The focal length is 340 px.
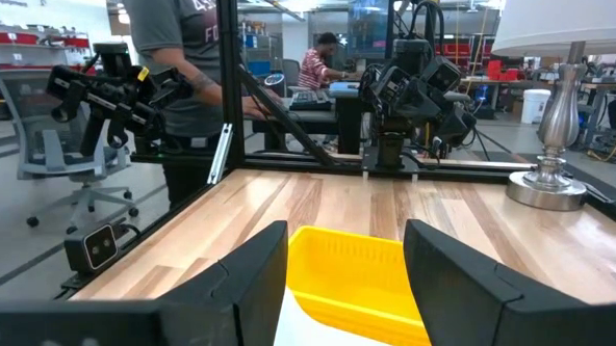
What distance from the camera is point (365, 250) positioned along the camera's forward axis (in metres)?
0.36

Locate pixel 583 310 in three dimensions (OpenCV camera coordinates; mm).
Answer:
(36, 18, 43)

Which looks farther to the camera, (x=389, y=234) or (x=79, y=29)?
(x=79, y=29)

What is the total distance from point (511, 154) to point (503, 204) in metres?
2.68

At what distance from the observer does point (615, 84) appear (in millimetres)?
3337

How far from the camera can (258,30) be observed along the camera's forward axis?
428.3 centimetres

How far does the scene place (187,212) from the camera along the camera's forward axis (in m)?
0.58

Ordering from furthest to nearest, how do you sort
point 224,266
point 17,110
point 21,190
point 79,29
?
point 79,29, point 21,190, point 17,110, point 224,266

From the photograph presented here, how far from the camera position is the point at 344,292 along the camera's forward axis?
1.215 ft

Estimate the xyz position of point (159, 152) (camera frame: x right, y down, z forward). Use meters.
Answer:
(-0.359, -0.050, 0.818)

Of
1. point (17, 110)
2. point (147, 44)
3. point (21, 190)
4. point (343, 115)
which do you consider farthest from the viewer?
point (21, 190)

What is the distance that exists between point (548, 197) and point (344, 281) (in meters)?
0.46

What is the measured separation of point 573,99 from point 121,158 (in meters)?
2.00

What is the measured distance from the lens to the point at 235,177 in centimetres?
77.1

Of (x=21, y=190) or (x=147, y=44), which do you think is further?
(x=21, y=190)

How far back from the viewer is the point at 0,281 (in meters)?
1.47

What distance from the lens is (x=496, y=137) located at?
351.0 cm

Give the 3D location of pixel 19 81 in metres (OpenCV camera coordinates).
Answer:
(-1.337, -0.424, 1.565)

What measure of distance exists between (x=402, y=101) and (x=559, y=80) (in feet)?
0.94

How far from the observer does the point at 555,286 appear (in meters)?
0.39

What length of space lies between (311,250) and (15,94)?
1.85m

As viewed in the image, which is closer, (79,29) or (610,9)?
(610,9)

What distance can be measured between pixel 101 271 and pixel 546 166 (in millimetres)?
737
